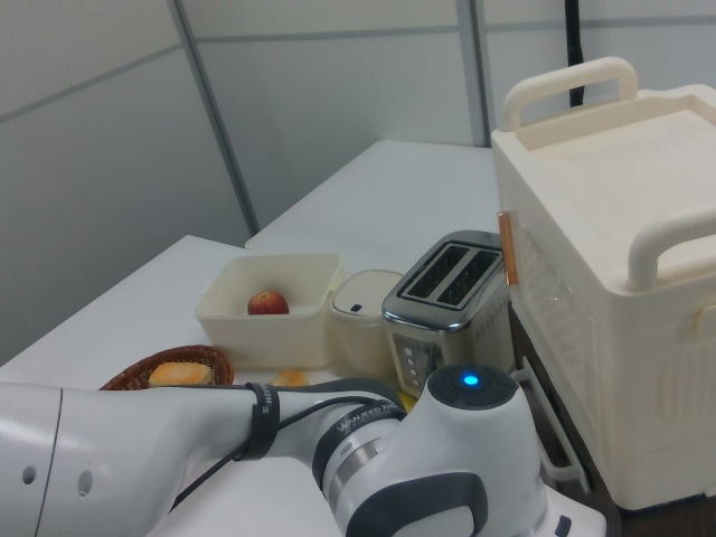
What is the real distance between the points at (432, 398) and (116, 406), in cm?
23.0
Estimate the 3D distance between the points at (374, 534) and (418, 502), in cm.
4.1
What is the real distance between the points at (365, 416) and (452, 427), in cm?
9.2
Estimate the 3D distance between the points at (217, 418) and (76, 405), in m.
0.13
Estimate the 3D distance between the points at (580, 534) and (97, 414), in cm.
39.5
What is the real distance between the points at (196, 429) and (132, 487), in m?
0.09
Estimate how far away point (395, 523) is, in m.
0.49
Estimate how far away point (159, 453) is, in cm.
43.7
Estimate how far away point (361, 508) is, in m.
0.50
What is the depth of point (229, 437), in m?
0.56
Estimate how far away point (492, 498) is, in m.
0.53
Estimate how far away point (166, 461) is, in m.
0.44
